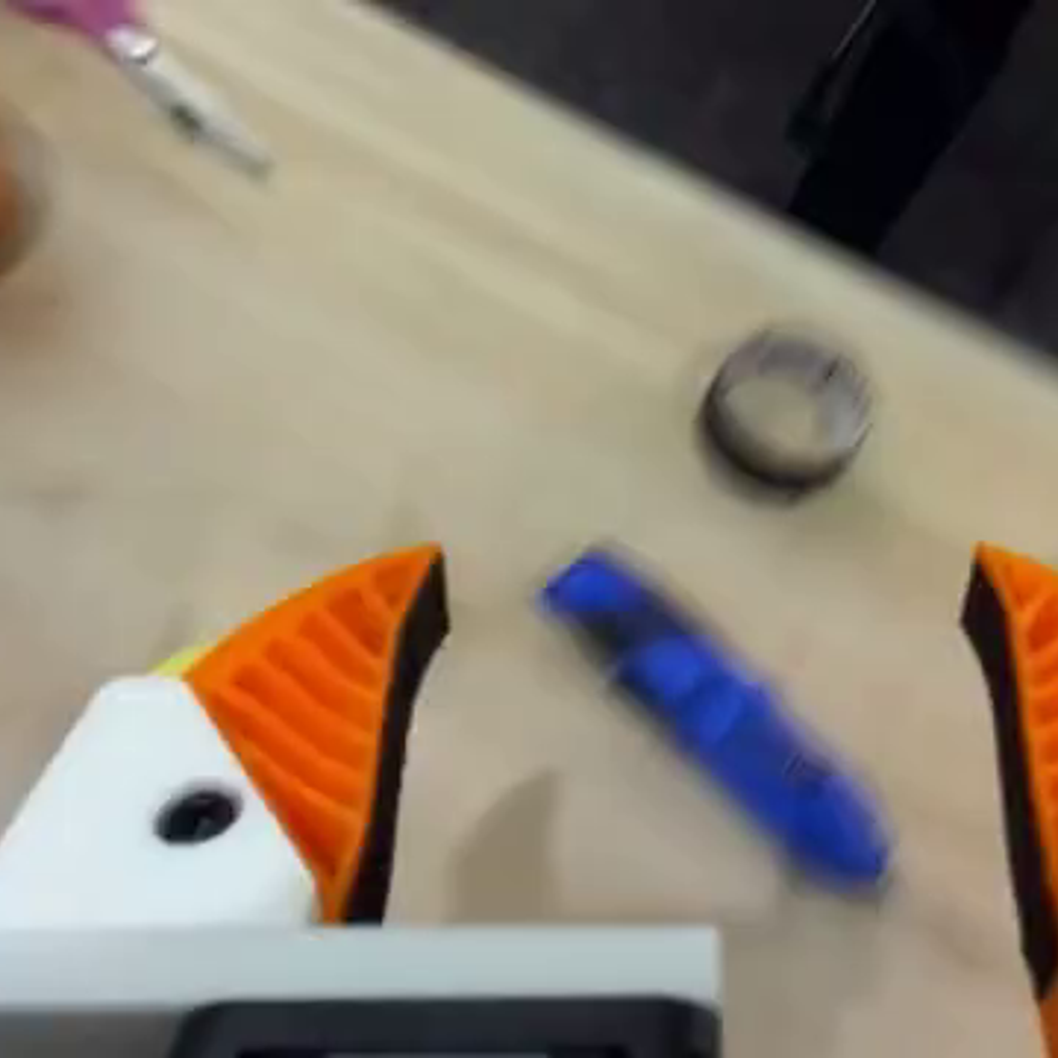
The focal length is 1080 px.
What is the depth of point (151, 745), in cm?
13.1
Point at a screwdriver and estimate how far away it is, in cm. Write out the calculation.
Position in the image: (709, 715)
Endpoints: (573, 560), (880, 884)
Size in the image = sqrt((880 - 573)^2 + (884 - 560)^2) = 446 px
Actual size ≈ 20.7 cm
Distance from the camera = focal length * actual size / size in the image = 1080 * 20.7 / 446 = 50.1 cm
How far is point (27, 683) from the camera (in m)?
0.47
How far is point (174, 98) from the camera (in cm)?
58.9
